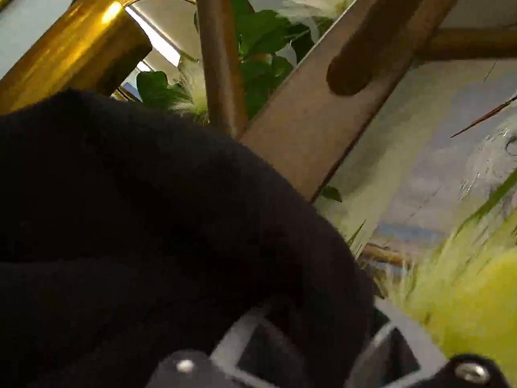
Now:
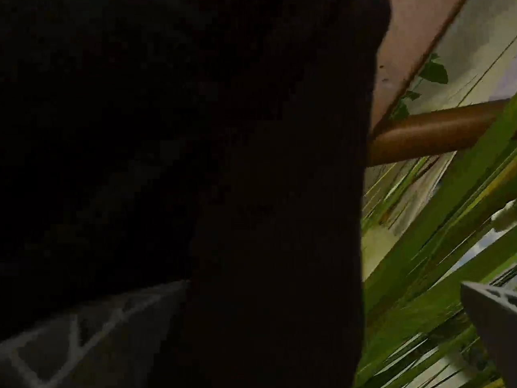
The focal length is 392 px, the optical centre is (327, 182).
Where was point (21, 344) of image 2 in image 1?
on the gripper
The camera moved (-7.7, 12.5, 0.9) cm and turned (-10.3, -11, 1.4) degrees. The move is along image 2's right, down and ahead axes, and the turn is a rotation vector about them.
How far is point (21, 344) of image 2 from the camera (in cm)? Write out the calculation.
Match in image 1: it moves with the camera, so can't triangulate
Depth ≈ 6.1 cm
